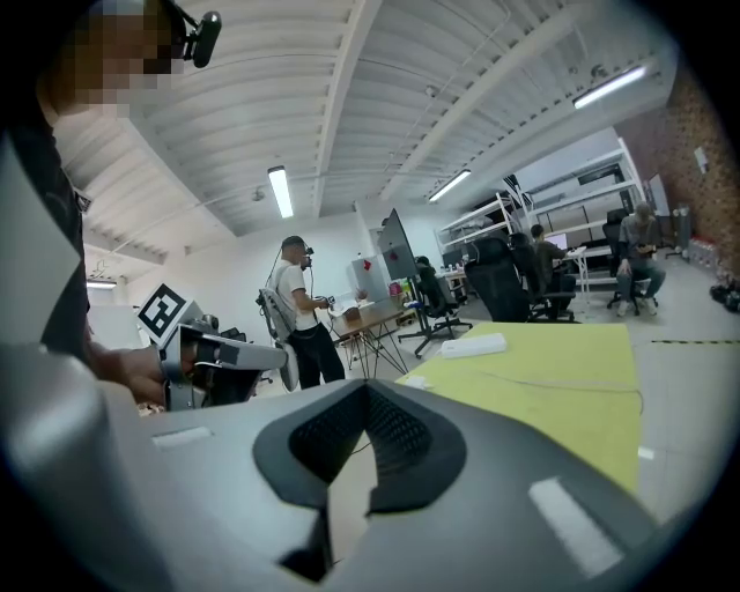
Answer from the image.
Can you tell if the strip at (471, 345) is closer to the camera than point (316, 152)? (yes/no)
Yes.
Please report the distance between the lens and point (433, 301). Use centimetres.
About 223.9 cm.
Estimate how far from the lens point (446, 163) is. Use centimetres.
About 282.5 cm.
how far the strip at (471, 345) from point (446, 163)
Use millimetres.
About 3787 mm.
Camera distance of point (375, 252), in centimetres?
About 354.5 cm.
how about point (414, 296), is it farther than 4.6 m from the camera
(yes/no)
No.
